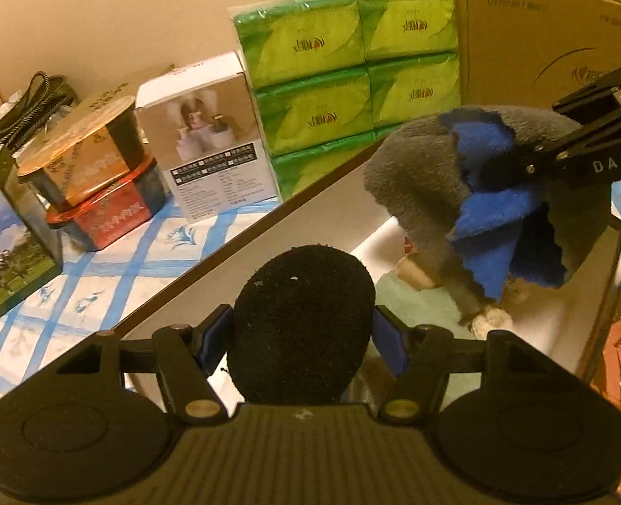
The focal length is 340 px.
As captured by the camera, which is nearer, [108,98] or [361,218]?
[361,218]

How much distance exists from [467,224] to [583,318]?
230 mm

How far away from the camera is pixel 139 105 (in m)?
0.324

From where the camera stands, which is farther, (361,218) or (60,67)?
(60,67)

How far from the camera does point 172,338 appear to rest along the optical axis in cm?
9.3

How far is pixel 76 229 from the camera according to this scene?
403mm

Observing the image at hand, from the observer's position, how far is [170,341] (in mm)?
92

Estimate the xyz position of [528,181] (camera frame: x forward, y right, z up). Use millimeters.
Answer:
(154, 118, 36)

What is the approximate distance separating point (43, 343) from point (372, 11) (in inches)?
22.74

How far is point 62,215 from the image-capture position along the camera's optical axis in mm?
387

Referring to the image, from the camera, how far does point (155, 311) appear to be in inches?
8.93

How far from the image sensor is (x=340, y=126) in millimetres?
374

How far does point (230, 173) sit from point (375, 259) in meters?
0.209

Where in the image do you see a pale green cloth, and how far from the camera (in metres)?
[421, 305], 0.252 metres

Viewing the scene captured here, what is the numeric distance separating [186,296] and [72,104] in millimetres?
1037

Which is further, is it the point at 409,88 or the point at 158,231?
the point at 158,231

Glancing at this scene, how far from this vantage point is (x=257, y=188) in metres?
0.444

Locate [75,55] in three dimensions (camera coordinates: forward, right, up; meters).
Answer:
(0.796, -0.792, 0.647)
